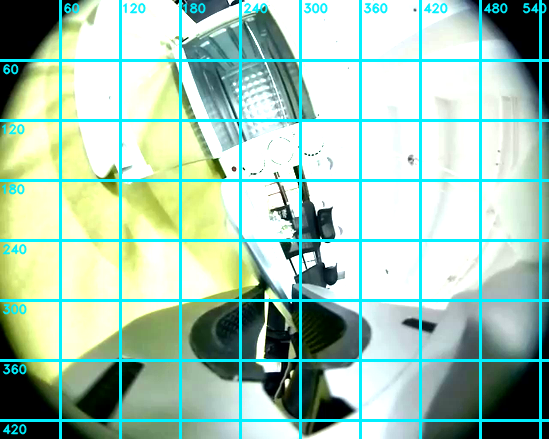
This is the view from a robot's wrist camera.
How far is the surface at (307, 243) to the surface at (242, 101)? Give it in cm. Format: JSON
{"estimate_cm": 108.5}

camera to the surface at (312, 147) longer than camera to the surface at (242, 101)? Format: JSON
{"estimate": false}

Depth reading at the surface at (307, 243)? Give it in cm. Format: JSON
{"estimate_cm": 114.7}

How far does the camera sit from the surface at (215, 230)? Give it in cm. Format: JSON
{"estimate_cm": 23.6}

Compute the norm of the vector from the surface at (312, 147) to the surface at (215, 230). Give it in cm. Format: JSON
{"estimate_cm": 25.0}

